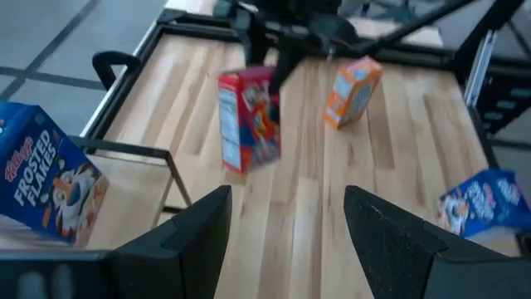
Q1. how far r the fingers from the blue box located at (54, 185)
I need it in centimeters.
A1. 20.4

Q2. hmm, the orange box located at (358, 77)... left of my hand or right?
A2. right

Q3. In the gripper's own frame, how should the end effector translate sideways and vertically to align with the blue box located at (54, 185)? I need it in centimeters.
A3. left by 17.8, then down by 4.1

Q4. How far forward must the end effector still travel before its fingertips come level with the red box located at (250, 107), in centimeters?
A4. 21.8

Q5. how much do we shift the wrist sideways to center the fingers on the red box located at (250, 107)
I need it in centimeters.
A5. left by 3.1

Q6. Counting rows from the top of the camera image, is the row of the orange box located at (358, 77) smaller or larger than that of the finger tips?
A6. smaller

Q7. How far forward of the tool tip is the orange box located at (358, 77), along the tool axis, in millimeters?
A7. 361

